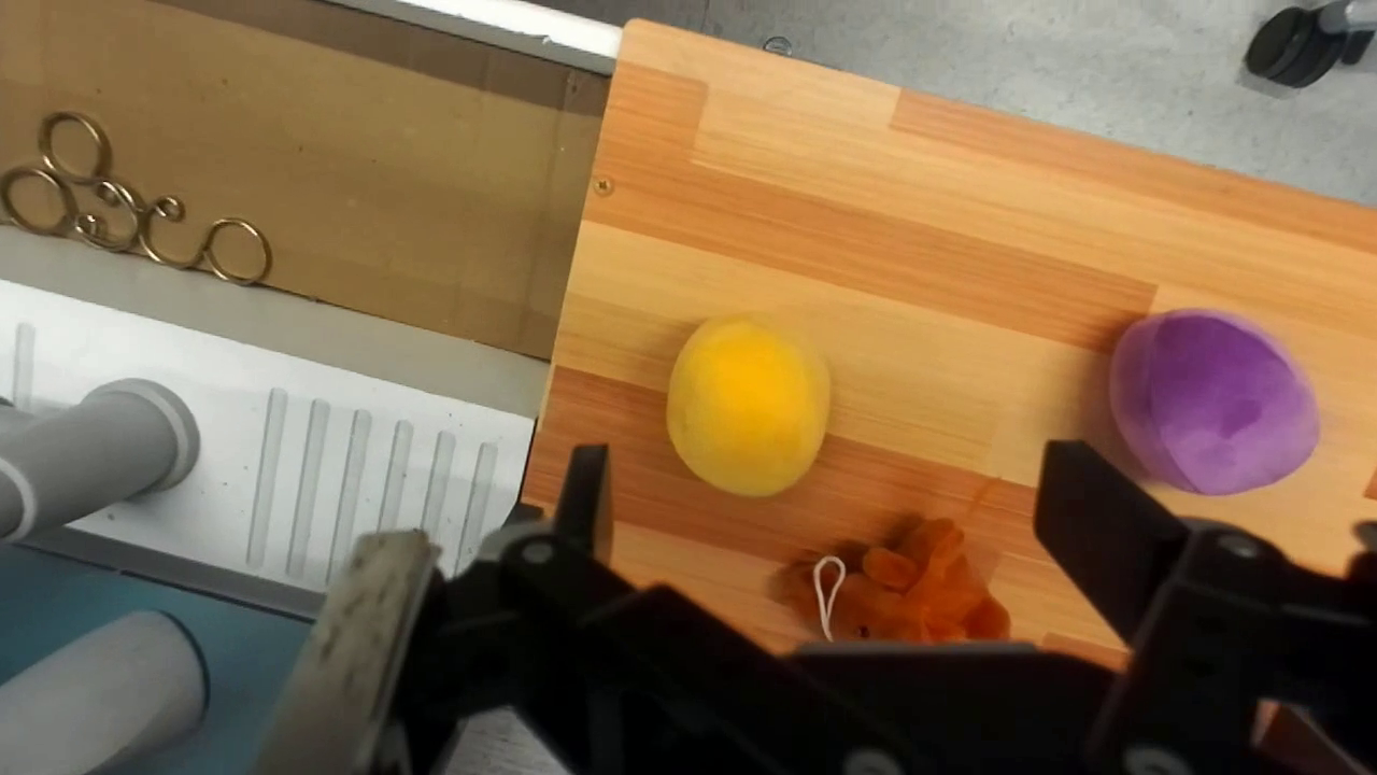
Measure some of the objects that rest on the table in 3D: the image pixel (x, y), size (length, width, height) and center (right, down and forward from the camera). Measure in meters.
1. yellow ball: [749, 398], [0.061, 0.057, 0.053], [0.022, 0.003, 0.303] m

